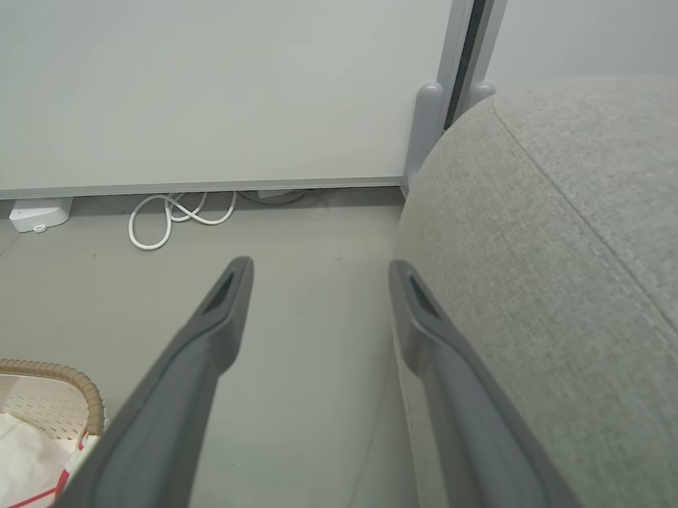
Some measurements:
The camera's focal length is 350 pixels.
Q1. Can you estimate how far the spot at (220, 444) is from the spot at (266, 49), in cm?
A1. About 50.2 centimeters apart.

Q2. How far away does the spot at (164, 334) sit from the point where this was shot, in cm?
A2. Roughly 47.7 centimeters.

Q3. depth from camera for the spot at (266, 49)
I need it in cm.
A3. Estimated at 45.9 centimeters.

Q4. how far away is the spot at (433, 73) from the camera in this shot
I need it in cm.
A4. It's 50.1 centimeters away.

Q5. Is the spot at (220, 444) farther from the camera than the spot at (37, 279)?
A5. No

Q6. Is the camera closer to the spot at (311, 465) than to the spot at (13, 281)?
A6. Yes

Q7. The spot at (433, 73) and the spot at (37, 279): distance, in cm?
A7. That's roughly 70.5 centimeters.

